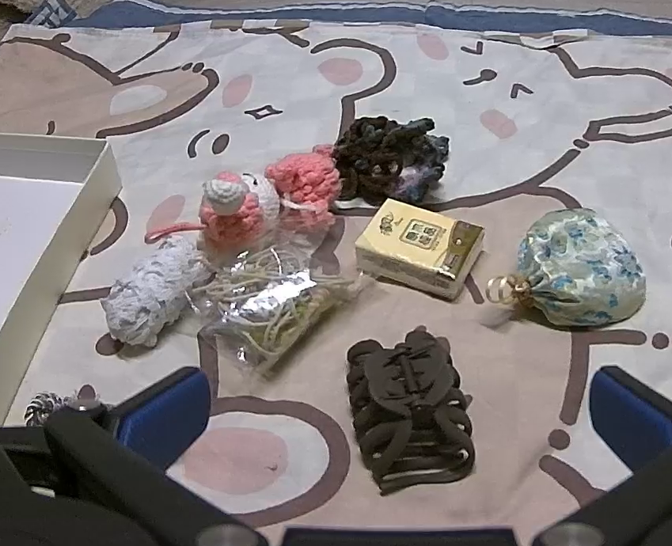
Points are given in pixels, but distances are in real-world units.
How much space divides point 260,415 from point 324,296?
8.5 centimetres

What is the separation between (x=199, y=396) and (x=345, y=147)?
335mm

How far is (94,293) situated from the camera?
1.361 feet

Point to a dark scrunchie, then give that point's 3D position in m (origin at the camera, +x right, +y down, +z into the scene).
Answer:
(389, 156), at (0.039, -0.086, 0.430)

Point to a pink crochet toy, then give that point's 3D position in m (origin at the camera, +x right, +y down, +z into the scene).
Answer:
(266, 203), at (-0.047, -0.046, 0.391)

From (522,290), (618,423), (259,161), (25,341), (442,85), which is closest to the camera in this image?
(618,423)

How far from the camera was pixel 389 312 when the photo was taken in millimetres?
380

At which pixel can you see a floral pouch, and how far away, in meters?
(582, 282), 0.338 meters

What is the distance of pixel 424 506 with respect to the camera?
296mm

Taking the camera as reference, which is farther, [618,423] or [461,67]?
[461,67]

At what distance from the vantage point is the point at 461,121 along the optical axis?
51.1 centimetres

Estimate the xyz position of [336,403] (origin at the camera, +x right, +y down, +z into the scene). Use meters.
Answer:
(-0.001, 0.076, 0.339)

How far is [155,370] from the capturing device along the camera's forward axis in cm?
36.5

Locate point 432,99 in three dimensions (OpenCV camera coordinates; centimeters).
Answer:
(8.9, -16.3, 53.2)

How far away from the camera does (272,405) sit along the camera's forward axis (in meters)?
0.341

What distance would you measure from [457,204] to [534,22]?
1.069ft

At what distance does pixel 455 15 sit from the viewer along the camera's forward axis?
63.7cm

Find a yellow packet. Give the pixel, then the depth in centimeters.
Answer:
[420,259], 37.8 centimeters

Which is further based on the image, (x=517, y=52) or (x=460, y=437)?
(x=517, y=52)

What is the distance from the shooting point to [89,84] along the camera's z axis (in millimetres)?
615

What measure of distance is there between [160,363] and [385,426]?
158 millimetres
